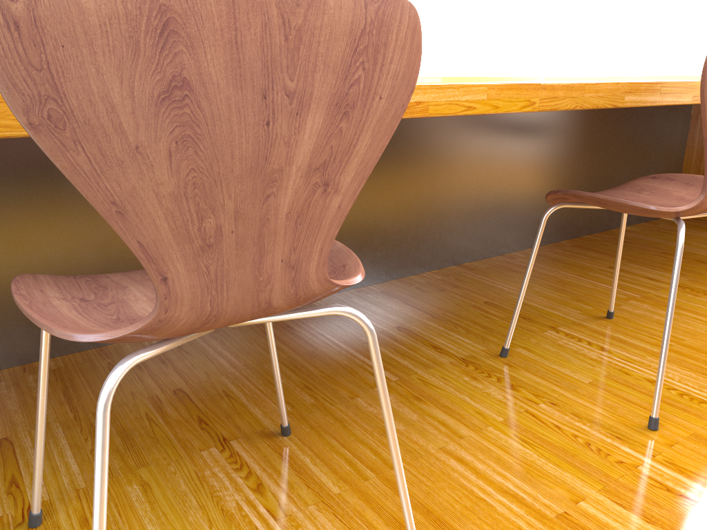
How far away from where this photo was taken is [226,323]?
0.62m

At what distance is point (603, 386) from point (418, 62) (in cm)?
91

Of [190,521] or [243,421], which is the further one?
[243,421]

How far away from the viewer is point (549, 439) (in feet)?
3.56

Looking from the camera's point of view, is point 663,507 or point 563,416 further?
point 563,416

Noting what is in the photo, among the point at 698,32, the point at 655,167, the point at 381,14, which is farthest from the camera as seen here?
the point at 698,32

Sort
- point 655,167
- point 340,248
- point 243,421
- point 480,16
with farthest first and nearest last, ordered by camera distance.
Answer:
1. point 655,167
2. point 480,16
3. point 243,421
4. point 340,248

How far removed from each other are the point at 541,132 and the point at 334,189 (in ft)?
5.61

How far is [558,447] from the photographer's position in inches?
41.8

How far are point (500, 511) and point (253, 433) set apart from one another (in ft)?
1.47

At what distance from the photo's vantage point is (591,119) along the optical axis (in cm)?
228

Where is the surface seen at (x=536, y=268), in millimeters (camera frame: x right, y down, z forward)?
(608, 13, 2030)

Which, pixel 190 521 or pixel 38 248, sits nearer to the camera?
pixel 190 521

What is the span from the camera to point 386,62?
0.60m

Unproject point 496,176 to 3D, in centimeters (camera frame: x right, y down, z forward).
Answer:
(48, -30, 206)

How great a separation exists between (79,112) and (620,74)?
13.4ft

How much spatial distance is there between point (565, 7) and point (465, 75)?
2.28 metres

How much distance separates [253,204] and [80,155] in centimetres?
15

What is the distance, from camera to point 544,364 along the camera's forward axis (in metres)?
1.36

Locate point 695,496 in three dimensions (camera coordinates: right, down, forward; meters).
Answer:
(0.53, 0.36, 0.94)

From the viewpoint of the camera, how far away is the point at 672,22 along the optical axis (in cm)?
380

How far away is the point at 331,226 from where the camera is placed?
636 mm

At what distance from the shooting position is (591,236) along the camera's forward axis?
244 centimetres
